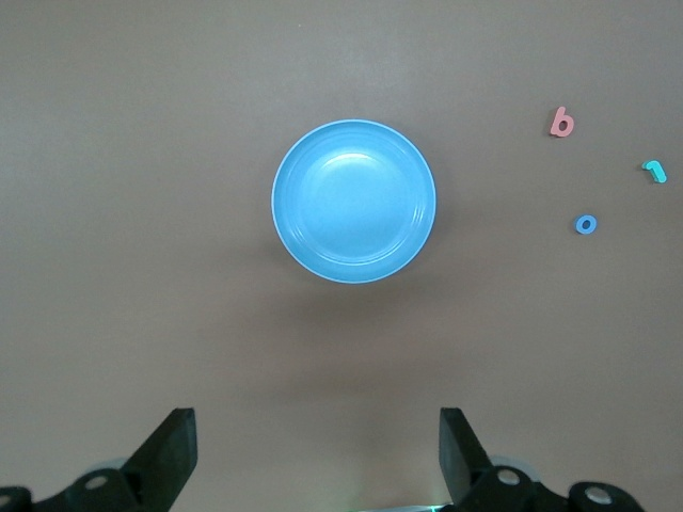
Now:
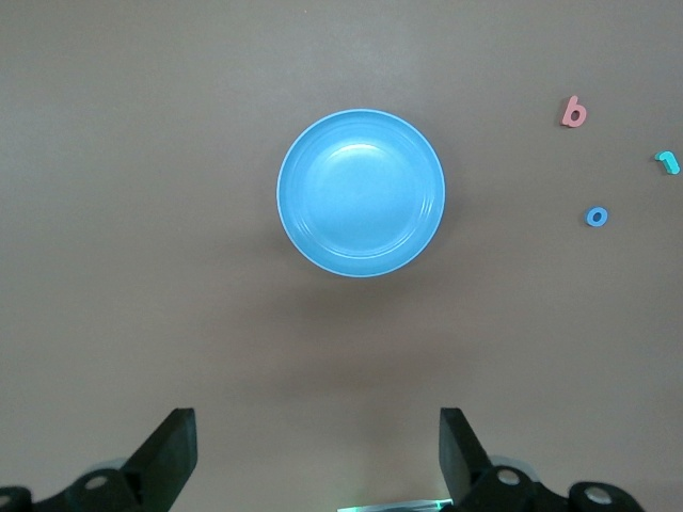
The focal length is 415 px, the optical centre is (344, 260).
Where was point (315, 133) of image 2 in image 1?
[308, 143]
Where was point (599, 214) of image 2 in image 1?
[588, 222]
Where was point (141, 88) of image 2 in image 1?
[140, 99]
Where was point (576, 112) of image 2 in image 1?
[564, 122]
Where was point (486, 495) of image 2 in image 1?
on the gripper
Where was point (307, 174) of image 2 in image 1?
[301, 182]
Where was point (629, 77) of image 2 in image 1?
[614, 88]
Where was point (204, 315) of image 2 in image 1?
[200, 320]
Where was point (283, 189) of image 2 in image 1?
[277, 197]
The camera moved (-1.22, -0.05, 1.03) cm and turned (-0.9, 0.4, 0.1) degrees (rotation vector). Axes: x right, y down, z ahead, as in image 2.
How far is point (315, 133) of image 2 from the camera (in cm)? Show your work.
Match in image 1: (308, 143)
Lens distortion: small
Corrected for the turn = (308, 143) rotated by (0.9, -0.4, -0.1) degrees = (305, 136)
Disparity in x = 305 − 315 = -10 px
Pixels from centre = 305 − 344 = -39 px
Depth = (focal length × move right − pixels from centre × move ahead) ÷ disparity = (415 × (-1.22) − (-39) × 1.03) ÷ (-10) = (-506.3 − (-40.17)) ÷ (-10) = -466.13 ÷ (-10) = 46.6 cm
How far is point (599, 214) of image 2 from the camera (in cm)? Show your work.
Match in image 1: (588, 222)
Lens distortion: small
Corrected for the turn = (588, 222) rotated by (0.9, -0.4, -0.1) degrees = (584, 215)
Disparity in x = 584 − 599 = -15 px
Pixels from centre = 584 − 344 = 240 px
Depth = (focal length × move right − pixels from centre × move ahead) ÷ disparity = (415 × (-1.22) − 240 × 1.03) ÷ (-15) = (-506.3 − 247.2) ÷ (-15) = -753.5 ÷ (-15) = 50.2 cm
